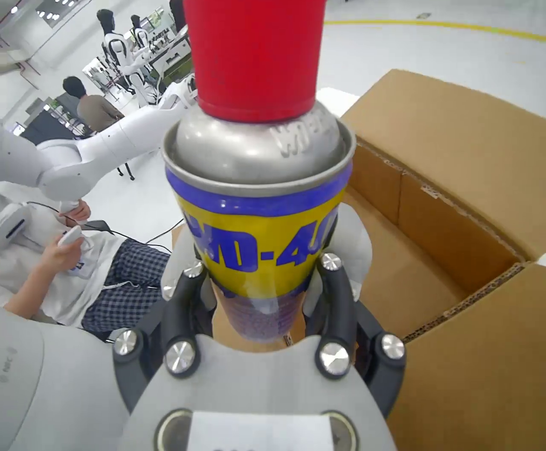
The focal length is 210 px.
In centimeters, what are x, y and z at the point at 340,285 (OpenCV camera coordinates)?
(3.0, 2.6, 7.9)

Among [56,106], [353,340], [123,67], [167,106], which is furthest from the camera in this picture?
[56,106]

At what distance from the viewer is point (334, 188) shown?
0.06 m

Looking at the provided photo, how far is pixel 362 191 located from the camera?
410 mm

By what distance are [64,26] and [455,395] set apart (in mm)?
7243

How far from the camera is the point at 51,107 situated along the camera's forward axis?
167.80 inches

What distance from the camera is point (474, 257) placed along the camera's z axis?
0.21 metres

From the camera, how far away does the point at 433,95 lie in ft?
0.83

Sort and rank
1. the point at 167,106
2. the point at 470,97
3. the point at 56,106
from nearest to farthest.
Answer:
the point at 470,97 < the point at 167,106 < the point at 56,106

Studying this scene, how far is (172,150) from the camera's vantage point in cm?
6.8

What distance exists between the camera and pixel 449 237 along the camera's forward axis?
0.24 meters

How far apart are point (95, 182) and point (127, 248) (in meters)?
0.46

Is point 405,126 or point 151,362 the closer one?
point 151,362

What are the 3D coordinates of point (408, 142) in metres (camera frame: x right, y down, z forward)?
(0.185, -0.098, 0.253)

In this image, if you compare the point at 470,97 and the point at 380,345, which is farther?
the point at 470,97

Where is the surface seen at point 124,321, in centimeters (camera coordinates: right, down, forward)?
(-51.7, 38.1, 72.8)

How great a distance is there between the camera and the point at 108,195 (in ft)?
8.24

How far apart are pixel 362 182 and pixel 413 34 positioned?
2420 mm

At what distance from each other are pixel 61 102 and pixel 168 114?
6.11m

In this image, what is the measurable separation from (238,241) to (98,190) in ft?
11.53

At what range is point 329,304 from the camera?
0.07 meters

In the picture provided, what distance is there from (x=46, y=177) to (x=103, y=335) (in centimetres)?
69.7

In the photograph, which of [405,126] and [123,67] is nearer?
[405,126]
